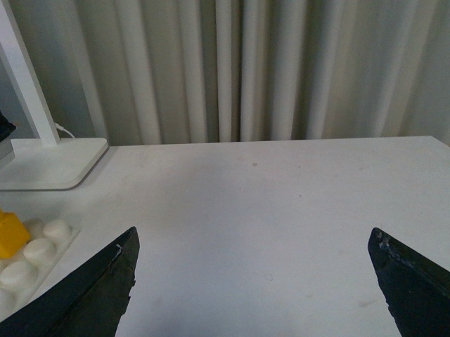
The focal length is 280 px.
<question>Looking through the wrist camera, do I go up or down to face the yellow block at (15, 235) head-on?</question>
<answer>down</answer>
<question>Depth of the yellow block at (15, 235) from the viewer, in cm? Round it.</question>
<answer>30</answer>
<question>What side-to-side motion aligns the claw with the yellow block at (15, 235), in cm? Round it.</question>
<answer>left by 24</answer>
